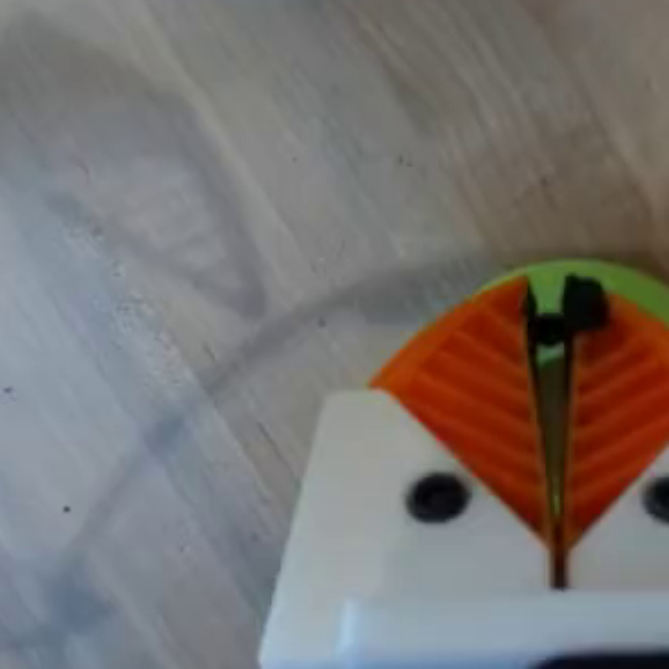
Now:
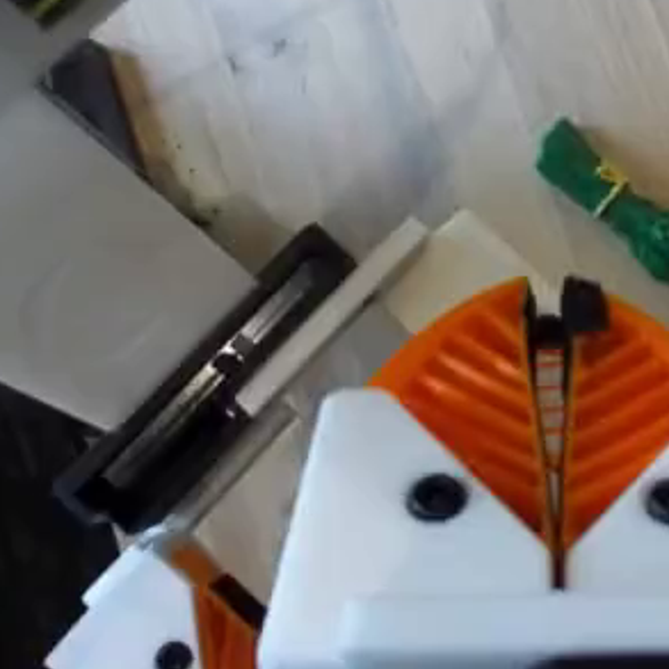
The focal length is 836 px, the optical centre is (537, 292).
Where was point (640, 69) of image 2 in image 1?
out of view
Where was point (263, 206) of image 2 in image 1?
out of view
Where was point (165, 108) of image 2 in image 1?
out of view
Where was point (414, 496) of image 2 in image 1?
on the gripper
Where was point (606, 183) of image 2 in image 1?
out of view
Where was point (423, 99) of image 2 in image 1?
out of view
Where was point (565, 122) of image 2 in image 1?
out of view
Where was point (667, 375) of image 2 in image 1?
on the gripper
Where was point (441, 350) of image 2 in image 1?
on the gripper
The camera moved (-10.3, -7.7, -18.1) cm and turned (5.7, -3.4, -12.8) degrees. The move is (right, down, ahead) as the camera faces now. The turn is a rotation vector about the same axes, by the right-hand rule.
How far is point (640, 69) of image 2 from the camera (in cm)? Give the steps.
Match in image 1: out of view, so can't triangulate
Depth by eye: about 45.4 cm
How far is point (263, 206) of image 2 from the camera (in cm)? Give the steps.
Match in image 1: out of view, so can't triangulate
Depth by eye: about 44.7 cm
